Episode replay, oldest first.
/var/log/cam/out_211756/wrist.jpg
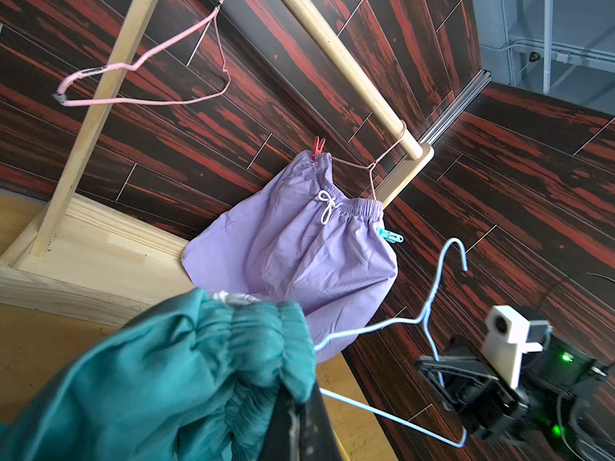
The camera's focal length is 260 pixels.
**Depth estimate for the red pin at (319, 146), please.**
It's 25.2 in away.

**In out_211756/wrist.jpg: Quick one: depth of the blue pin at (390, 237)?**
It's 19.3 in away.

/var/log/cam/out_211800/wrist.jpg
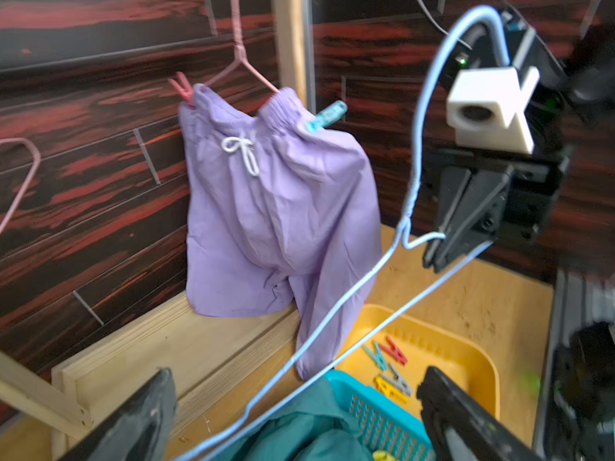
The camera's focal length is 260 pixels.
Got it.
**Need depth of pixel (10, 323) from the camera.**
The depth is 16.0 in.

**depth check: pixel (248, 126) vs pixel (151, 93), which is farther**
Pixel (151, 93) is deeper.

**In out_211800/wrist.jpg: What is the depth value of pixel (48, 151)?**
About 15.1 in from the camera.

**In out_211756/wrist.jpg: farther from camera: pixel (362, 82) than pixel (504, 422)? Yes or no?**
yes

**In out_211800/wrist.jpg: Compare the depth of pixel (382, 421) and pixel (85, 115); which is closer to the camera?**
The closer one is pixel (382, 421).

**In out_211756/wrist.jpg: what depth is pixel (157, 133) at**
The depth is 20.9 in.

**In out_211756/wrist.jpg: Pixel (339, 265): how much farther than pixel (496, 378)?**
Estimated 7.5 in.

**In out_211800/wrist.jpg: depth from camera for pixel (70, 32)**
14.4 in from the camera.

